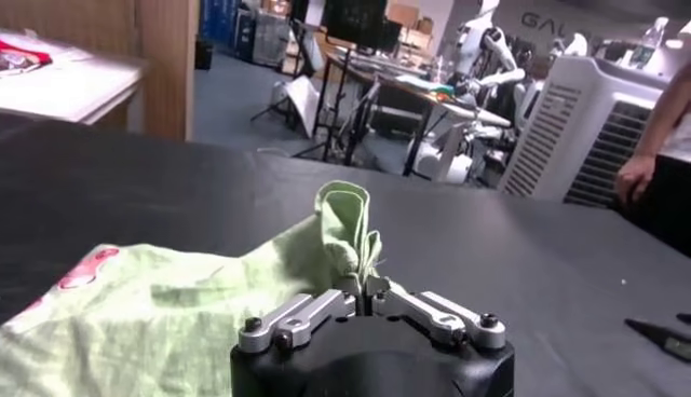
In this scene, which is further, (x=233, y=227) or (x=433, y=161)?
(x=433, y=161)

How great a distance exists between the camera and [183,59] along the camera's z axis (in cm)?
92.3

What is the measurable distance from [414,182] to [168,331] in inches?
20.77

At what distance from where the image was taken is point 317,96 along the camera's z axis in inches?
138.08

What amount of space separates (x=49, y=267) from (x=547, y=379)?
0.454 meters

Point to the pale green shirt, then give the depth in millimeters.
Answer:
(193, 312), 259 millimeters

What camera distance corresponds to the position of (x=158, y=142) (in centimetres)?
55.5

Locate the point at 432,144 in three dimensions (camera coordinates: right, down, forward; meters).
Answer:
(0.759, -0.488, 3.115)

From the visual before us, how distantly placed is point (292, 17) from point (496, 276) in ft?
9.506

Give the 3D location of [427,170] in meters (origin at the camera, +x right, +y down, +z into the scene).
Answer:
(0.676, -0.239, 2.960)

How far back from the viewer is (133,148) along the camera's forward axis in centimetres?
52.1

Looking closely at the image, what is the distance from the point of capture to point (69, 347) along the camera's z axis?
0.219m

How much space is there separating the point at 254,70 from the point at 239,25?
3.803 ft

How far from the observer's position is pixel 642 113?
1204 millimetres

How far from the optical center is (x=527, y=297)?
0.445 meters

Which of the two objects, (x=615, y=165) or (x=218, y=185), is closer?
(x=218, y=185)

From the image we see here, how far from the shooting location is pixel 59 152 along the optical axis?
461 millimetres

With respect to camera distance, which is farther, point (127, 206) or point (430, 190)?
point (430, 190)
